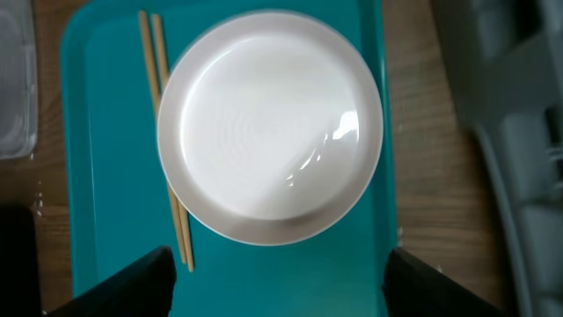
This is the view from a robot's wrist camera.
Q1. What's the depth of the teal tray located at x=97, y=88 in this frame?
A1. About 29.0cm.

Q2. Is the chopsticks located at x=151, y=88 further back in the scene than the surface at x=345, y=202? (Y/N)
A2. Y.

Q3. What is the depth value of the surface at x=135, y=216?
A3. I'd estimate 28.0cm.

Q4. Guess how far the surface at x=457, y=62 is from the lens.
A4. It's roughly 20.9cm from the lens.

Q5. depth of the surface at x=454, y=14
A5. Approximately 20.4cm.

